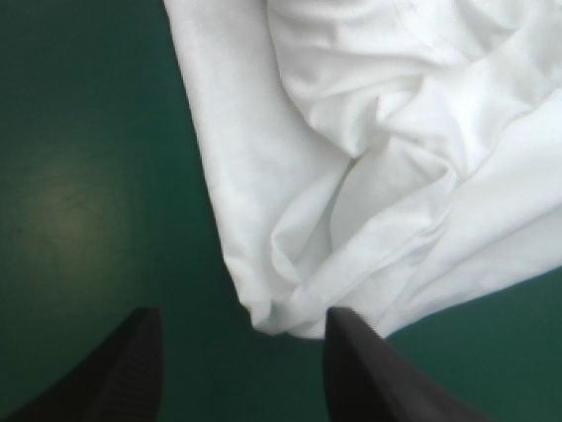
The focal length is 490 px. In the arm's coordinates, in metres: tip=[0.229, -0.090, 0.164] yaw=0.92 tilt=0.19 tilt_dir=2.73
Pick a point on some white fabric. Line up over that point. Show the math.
White fabric: pixel (380, 136)
Where the gripper would land: (253, 254)
Gap right in the image ~ 0.048 m
Gap up in the image ~ 0.047 m
Image right, in the arm's axes = (cos(yaw), sin(yaw)) = (cos(0.92), sin(0.92)) = (0.606, 0.796)
Image up, in the arm's axes = (-sin(yaw), cos(yaw)) = (-0.796, 0.606)
Move = gap right * image right + gap up * image up = 0.048 * (0.606, 0.796) + 0.047 * (-0.796, 0.606) = (-0.008, 0.067) m
Target = tip + move = (0.229, -0.090) + (-0.008, 0.067) = (0.221, -0.023) m
Distance to move = sqrt((-0.008)**2 + 0.067**2) = 0.067 m
Lined up to begin with (within 0.02 m)? 0.067 >= 0.02, so no
